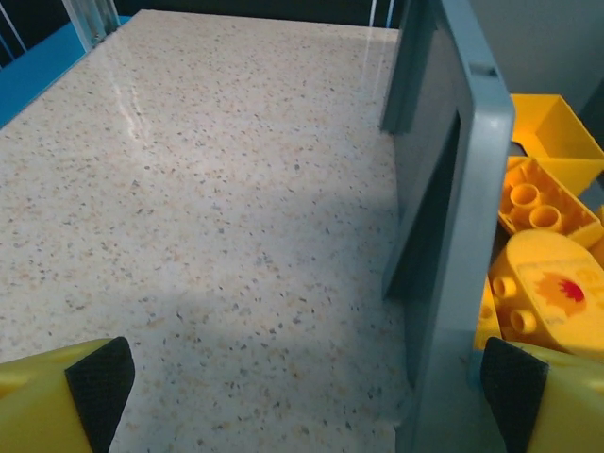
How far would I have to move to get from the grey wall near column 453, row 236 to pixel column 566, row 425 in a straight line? Approx. 4.3 centimetres
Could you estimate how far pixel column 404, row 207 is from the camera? Approx. 20.5 centimetres
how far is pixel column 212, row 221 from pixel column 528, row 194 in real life Approx. 17.0 centimetres
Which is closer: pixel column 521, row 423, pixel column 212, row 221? Pixel column 521, row 423
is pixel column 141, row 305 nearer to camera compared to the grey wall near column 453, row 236 No
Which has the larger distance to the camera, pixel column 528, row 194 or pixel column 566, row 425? Pixel column 528, row 194
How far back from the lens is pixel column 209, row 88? Approx. 30.9 centimetres
